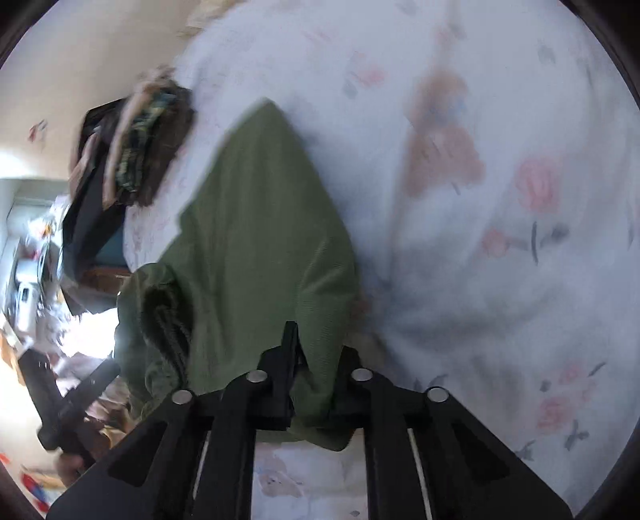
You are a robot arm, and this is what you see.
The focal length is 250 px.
<question>Please tell me the depth of the spot at x=475, y=236 as seen from the camera. Tell me briefly.</question>
<answer>The spot at x=475, y=236 sits 0.084 metres from the camera.</answer>
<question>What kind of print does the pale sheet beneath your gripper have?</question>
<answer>Faded pink flowers with dark leaves</answer>
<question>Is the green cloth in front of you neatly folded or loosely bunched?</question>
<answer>It is loosely bunched and crumpled.</answer>
<question>What's the camera's distance to the point at x=260, y=239? Answer in a sentence.</question>
<answer>The point at x=260, y=239 is at a depth of 0.155 metres.</answer>
<question>Taking the spot at x=456, y=148 as the reference, how far behind it is the spot at x=309, y=74 in depth? Answer in a sentence.</question>
<answer>Taking the spot at x=456, y=148 as the reference, the spot at x=309, y=74 is farther away by 0.066 metres.</answer>
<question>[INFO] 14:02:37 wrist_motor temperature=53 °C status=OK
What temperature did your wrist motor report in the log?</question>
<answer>53 °C</answer>
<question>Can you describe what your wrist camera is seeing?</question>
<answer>A black gripper is at a crumpled green cloth lying on a pale floral sheet, with a pile of clothes and a cluttered, bright area off to the left.</answer>
